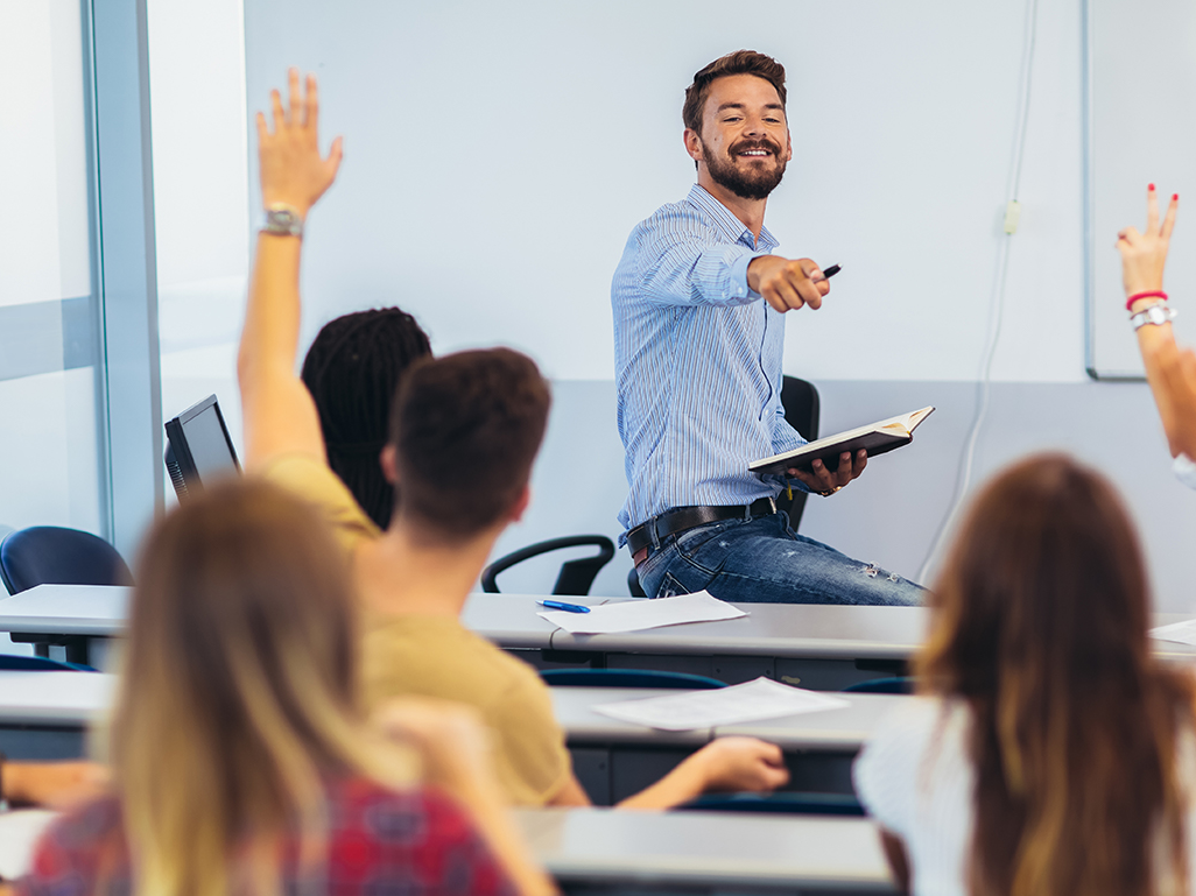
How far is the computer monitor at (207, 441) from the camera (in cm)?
510.6
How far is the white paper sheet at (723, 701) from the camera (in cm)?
451.4
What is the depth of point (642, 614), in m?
5.034
